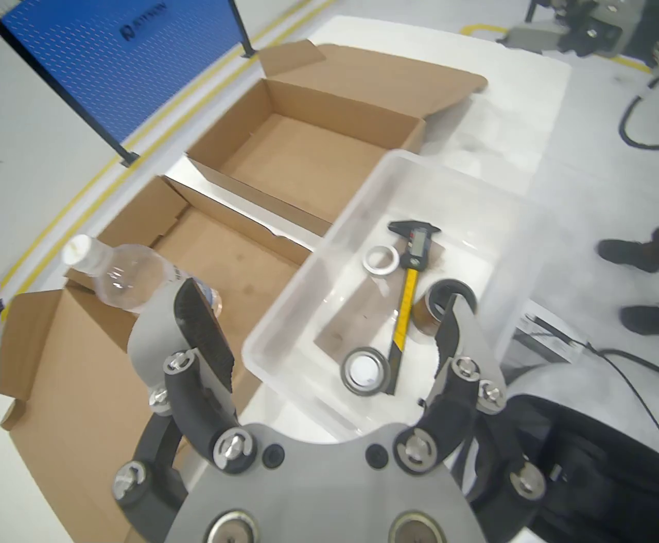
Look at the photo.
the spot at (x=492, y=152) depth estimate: 39 cm
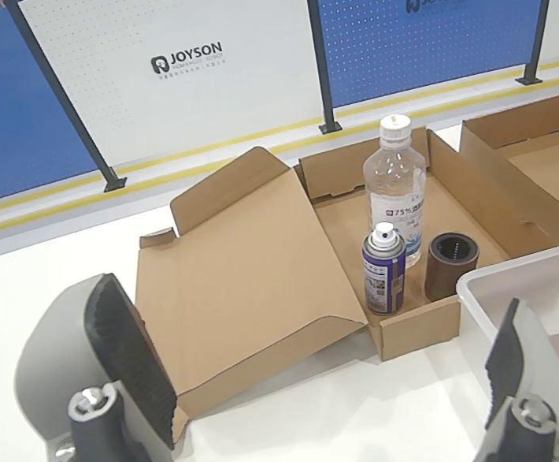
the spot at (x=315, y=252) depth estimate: 43 cm
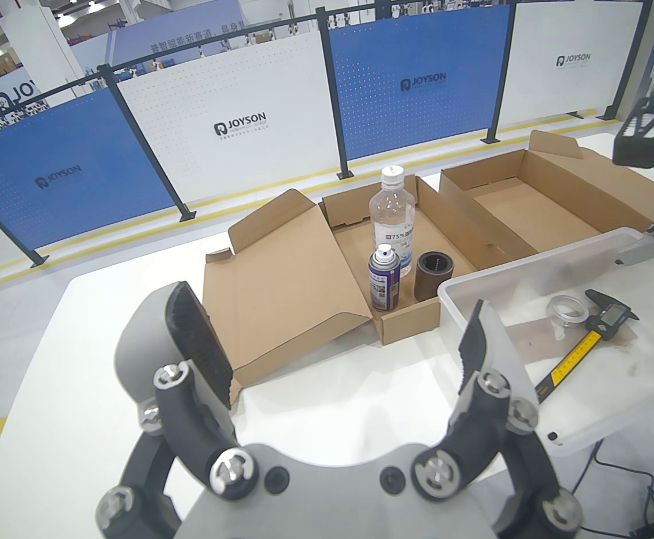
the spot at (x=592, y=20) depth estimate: 206 cm
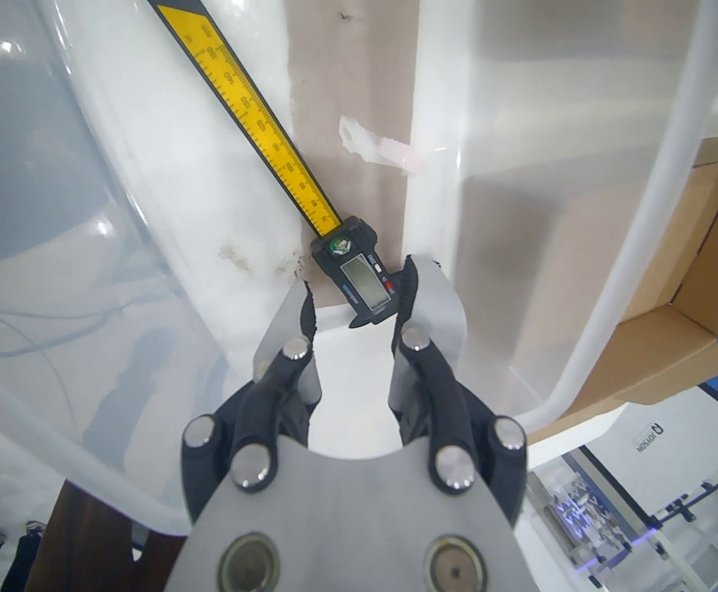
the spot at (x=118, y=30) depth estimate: 9 cm
